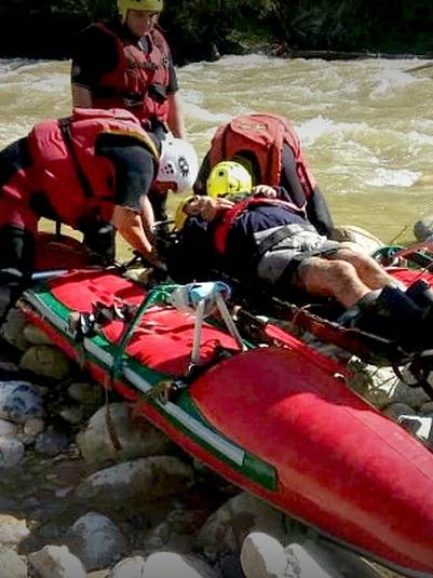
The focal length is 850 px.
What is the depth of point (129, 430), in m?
3.363
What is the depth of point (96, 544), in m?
2.783
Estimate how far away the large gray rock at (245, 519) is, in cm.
282.8
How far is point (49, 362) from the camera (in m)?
4.035
